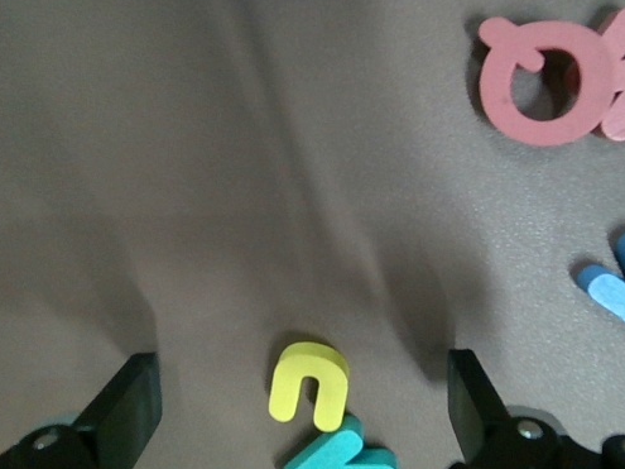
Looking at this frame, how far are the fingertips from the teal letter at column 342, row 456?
Around 0.032 m.
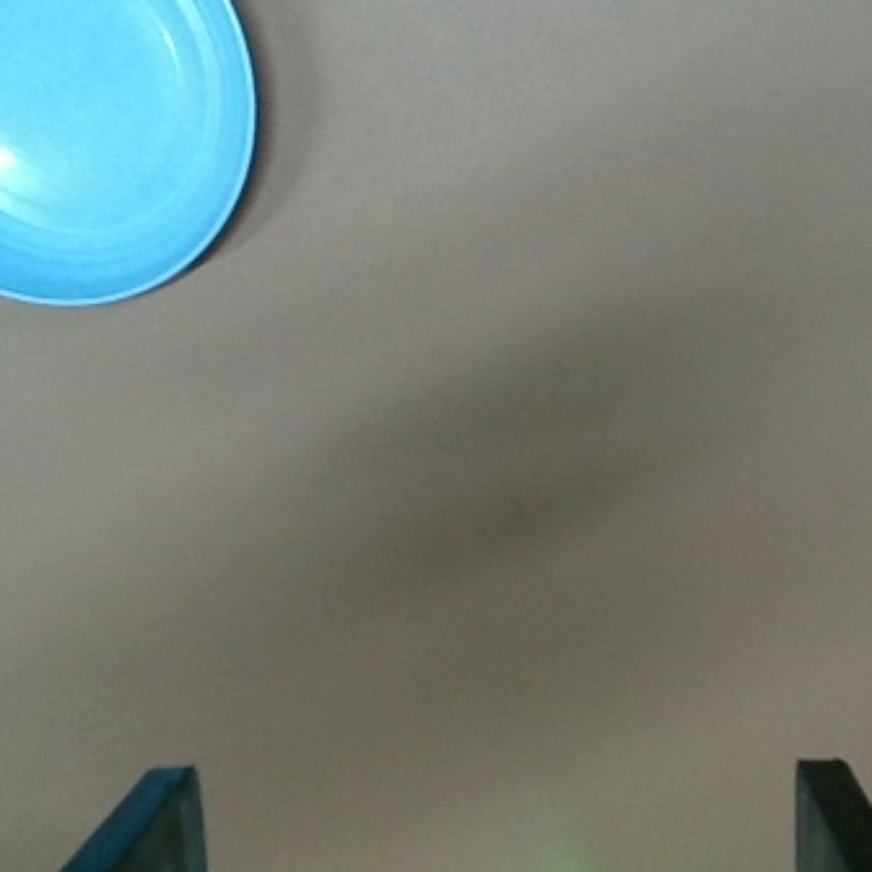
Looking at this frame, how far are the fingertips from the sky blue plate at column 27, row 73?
Around 0.430 m.
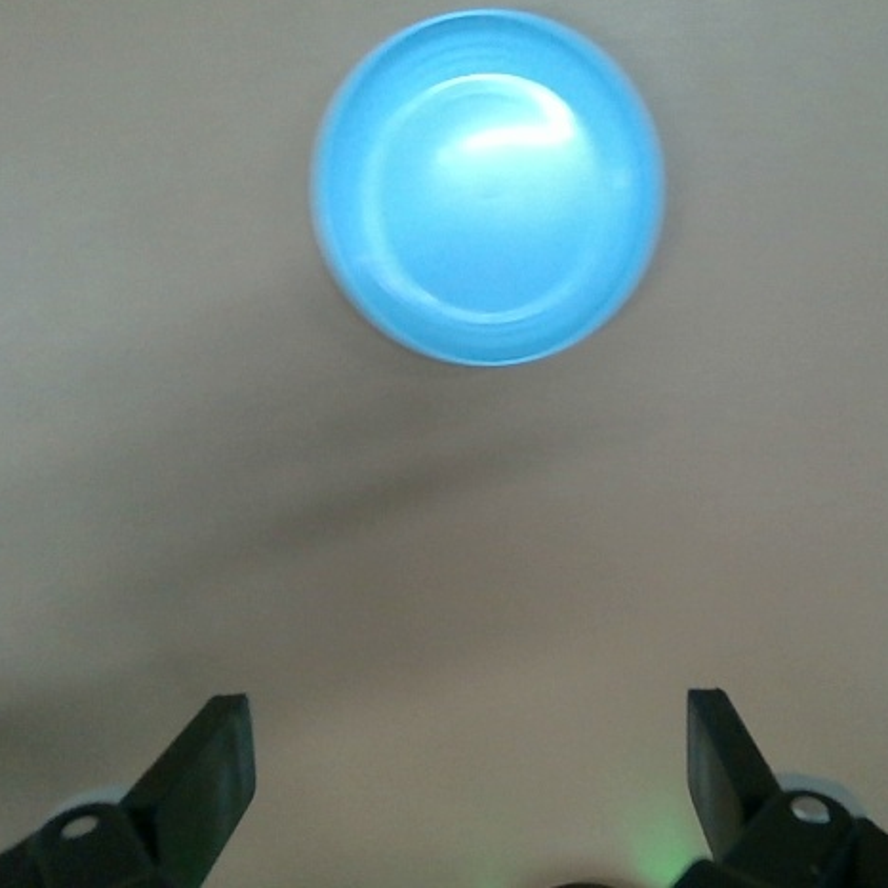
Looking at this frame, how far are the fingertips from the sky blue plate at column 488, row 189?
Around 0.346 m.
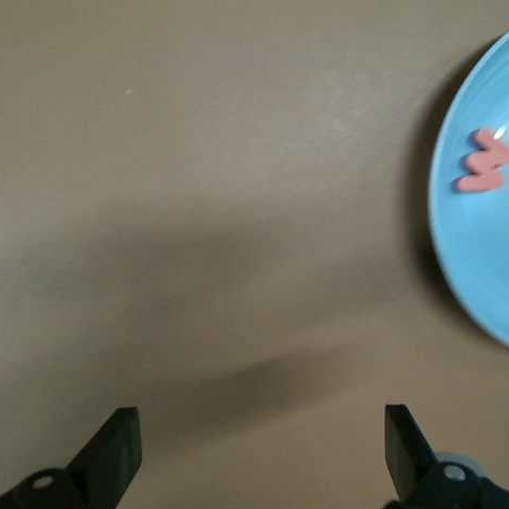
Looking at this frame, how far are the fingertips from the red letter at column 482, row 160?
Around 0.175 m.
